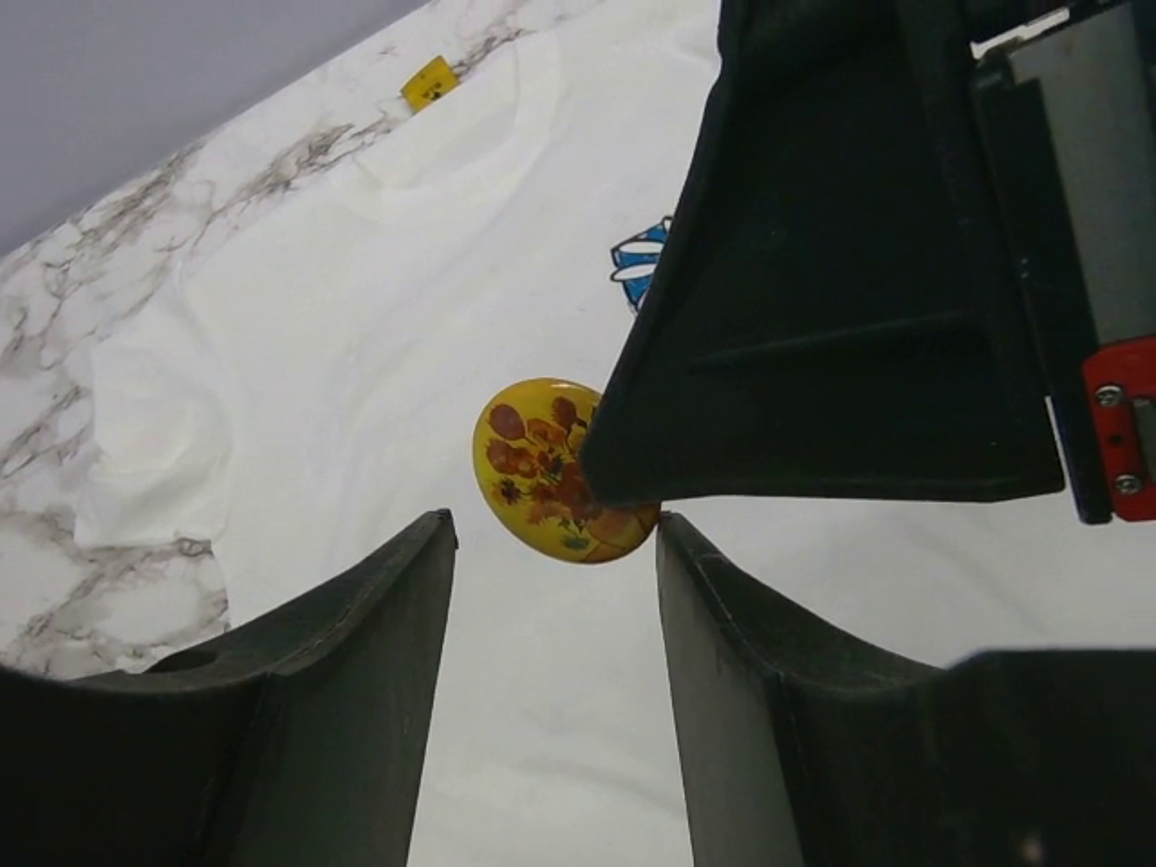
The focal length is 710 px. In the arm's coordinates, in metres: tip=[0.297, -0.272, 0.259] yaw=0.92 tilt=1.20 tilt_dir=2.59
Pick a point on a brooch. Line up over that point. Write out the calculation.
Brooch: at (539, 466)
Spot straight below the gripper: (559, 535)
Gap right in the picture ≈ -0.002 m
Gap up in the picture ≈ 0.013 m
Picture right, in the arm's axes = (cos(yaw), sin(yaw)) = (cos(0.92), sin(0.92)) = (0.606, 0.796)
Picture up, in the arm's axes = (-sin(yaw), cos(yaw)) = (-0.796, 0.606)
Move = gap right × picture right + gap up × picture up = -0.002 × (0.606, 0.796) + 0.013 × (-0.796, 0.606) = (-0.012, 0.006) m
Goal = tip + move = (0.297, -0.272) + (-0.012, 0.006) = (0.285, -0.266) m
Distance to move = √((-0.012)² + 0.006²) = 0.013 m
Lined up before the move (within 0.02 m)? 0.013 < 0.02, so yes
